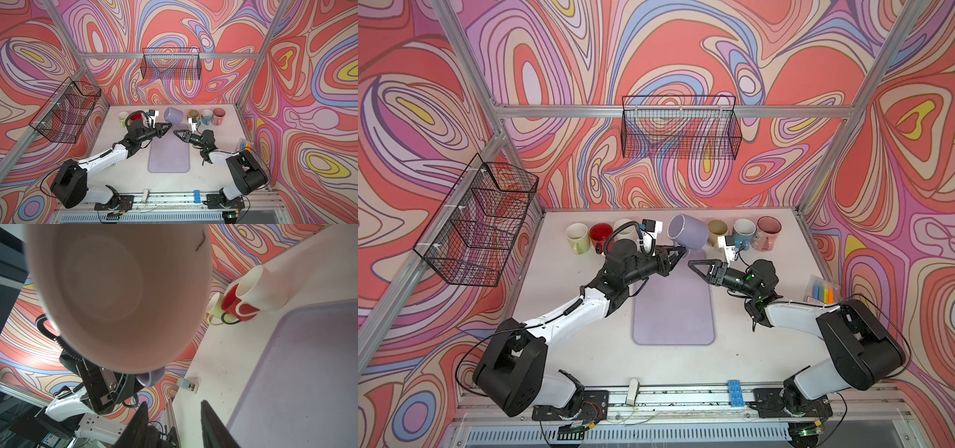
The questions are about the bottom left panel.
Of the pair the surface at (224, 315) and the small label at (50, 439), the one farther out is the small label at (50, 439).
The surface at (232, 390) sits 35.3 cm from the camera.
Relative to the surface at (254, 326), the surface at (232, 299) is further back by 7.1 cm.
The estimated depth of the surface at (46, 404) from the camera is 62.5 cm.
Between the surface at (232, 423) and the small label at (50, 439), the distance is 95.1 cm.
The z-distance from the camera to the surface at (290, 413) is 22.0 cm.
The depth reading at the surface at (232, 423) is 30.5 cm.
